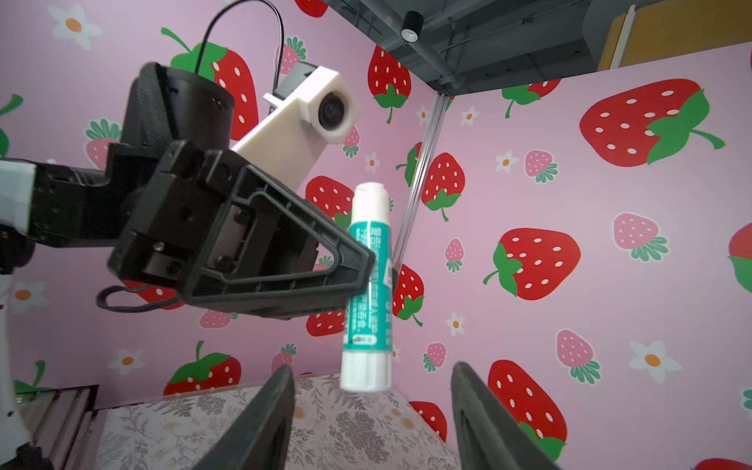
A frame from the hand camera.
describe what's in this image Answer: A black robot gripper on another arm holds up a white and teal tube in front of pink walls printed with strawberries and daisies, with two dark fingers at the bottom of the view.
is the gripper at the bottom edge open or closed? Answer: The gripper at the bottom edge is open, with a gap between its two dark fingers.
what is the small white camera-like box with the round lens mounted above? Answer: the other arm's black gripper
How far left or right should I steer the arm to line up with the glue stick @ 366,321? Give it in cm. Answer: left: 0.2 cm
